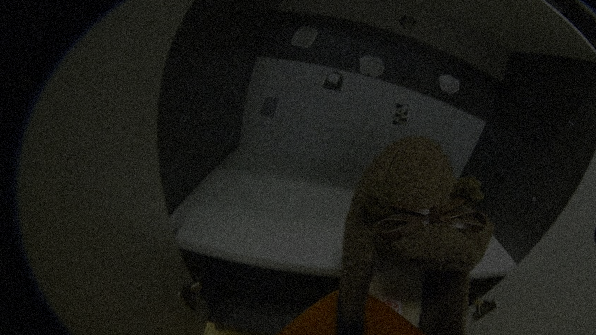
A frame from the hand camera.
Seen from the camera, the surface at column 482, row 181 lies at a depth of 0.32 m.
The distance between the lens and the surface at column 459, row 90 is 0.33 m.
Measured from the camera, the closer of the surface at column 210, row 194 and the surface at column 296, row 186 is the surface at column 210, row 194.
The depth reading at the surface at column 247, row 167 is 0.36 m.
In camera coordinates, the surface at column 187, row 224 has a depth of 0.22 m.
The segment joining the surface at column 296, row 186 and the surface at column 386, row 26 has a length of 0.34 m.
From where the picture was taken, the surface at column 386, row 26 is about 0.30 m away.
